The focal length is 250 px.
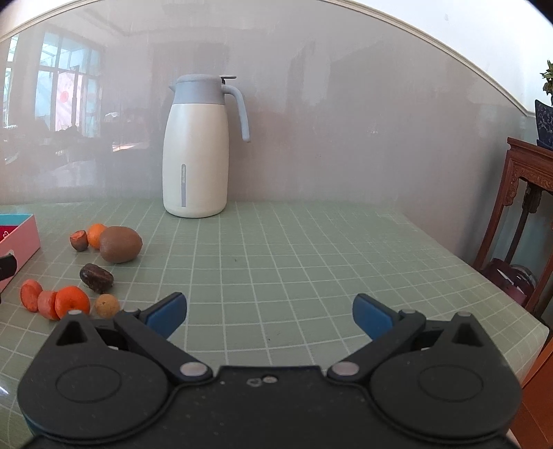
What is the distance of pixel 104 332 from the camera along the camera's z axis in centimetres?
7.2

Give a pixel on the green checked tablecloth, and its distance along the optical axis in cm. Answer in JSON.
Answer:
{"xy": [311, 263], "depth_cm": 36.5}

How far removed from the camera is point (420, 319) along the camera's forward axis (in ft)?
0.252

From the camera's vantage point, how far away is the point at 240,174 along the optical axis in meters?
0.568

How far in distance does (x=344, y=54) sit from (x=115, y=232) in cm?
60.7

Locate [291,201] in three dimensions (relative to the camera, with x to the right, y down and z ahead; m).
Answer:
(0.049, -0.079, 0.612)

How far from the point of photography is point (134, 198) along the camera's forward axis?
53.8cm

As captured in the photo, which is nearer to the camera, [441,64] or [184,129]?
[184,129]

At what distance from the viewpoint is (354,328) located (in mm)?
245

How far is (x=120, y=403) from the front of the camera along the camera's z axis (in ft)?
0.127

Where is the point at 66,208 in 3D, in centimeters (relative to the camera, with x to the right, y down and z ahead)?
(-46.3, -5.9, 44.5)

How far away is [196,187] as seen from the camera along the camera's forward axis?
44.1cm

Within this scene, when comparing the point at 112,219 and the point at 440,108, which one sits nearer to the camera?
the point at 112,219

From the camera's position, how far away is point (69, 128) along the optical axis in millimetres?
442

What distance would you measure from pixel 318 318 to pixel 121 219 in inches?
15.50

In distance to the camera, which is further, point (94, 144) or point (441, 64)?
point (441, 64)

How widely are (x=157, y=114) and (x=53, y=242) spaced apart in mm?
344

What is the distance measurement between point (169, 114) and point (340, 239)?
0.389 m

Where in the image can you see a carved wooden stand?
(529,193)

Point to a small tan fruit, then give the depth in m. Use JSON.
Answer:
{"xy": [106, 305], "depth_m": 0.204}

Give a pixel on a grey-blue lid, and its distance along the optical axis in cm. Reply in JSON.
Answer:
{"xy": [198, 92], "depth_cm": 38.6}
